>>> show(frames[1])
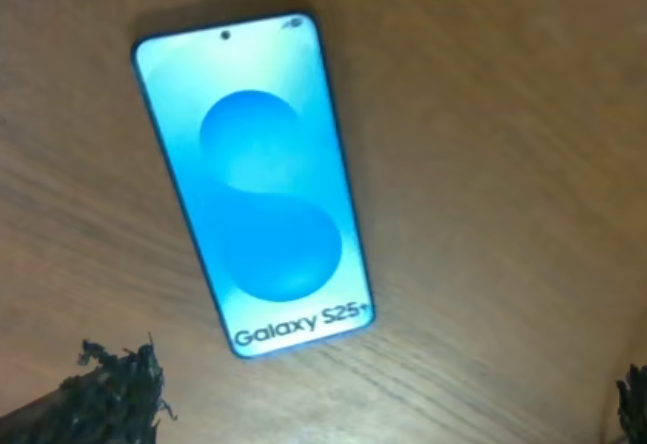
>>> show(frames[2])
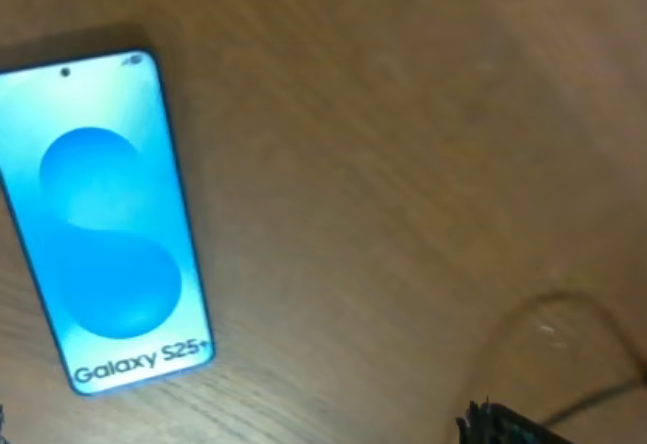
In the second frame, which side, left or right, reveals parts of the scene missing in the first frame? right
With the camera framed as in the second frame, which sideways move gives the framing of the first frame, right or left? left
